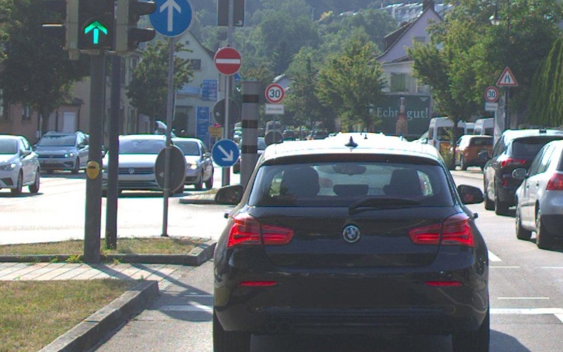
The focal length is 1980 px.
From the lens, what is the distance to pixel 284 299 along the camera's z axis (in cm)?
1174

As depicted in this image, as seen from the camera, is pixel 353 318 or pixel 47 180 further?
pixel 47 180

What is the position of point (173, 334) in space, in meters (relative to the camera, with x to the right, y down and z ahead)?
(-0.80, 1.17, 14.76)

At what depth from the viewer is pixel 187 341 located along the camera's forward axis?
563 inches

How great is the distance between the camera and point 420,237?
11.8m

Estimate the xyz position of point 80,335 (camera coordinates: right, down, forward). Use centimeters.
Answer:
(-137, 108, 1354)

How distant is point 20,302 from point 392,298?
514 centimetres

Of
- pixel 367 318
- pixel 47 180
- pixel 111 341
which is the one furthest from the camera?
pixel 47 180

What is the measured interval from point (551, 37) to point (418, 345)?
6624 centimetres

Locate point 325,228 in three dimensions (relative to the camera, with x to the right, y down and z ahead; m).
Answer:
(0.27, 0.31, 11.84)

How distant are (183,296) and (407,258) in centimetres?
662

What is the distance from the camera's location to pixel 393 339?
1172 cm

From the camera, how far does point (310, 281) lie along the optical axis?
1163 centimetres

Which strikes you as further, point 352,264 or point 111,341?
point 111,341

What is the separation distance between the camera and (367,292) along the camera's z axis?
11.6m

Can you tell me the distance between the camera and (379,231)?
11.8m

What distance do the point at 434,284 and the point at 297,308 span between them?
0.82 m

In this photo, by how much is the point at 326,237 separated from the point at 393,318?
623 mm

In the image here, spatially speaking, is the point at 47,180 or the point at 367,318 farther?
the point at 47,180

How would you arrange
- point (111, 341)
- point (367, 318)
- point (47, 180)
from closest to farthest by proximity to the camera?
point (367, 318) → point (111, 341) → point (47, 180)

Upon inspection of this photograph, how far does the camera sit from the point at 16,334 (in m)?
13.8

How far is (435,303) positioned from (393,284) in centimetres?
27

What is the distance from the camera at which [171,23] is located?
25918 mm
